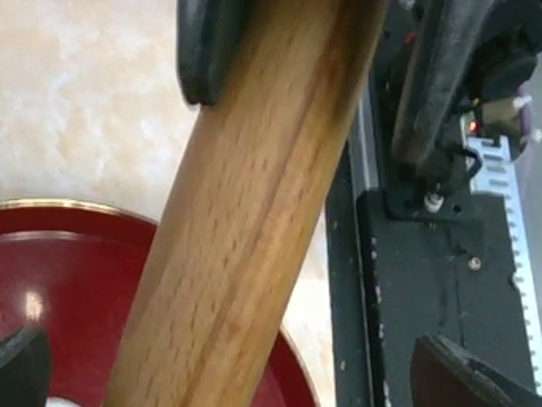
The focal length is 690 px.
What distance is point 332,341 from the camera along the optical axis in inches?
17.83

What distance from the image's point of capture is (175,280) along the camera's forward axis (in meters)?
0.104

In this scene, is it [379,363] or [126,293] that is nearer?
[126,293]

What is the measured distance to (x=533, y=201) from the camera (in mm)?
544

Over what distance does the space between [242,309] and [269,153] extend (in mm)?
24

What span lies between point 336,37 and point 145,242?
320mm

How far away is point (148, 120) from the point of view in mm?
457

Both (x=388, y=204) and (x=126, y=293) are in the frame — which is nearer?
(x=126, y=293)

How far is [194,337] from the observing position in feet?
0.334

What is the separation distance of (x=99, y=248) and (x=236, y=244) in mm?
321

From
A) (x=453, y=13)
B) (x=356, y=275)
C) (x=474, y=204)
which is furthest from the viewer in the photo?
(x=474, y=204)

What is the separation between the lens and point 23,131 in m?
0.423

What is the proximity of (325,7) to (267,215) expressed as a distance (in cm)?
3.2

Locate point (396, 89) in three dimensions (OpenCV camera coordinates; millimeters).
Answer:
(90, -81, 515)

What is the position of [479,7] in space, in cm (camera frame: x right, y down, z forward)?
(2.6, -2.5, 9.2)

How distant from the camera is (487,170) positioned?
1.763 feet

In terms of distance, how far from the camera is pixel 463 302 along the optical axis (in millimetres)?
481

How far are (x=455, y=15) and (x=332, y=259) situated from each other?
0.391m

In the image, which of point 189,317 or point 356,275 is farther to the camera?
point 356,275

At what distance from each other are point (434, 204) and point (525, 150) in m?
0.116

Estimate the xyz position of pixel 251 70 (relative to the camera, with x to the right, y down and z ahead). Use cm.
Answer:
(-0.3, -2.0, 10.6)

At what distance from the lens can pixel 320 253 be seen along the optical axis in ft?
1.518

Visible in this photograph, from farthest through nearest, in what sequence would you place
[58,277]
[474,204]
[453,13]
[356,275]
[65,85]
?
[474,204] > [356,275] > [65,85] > [58,277] > [453,13]
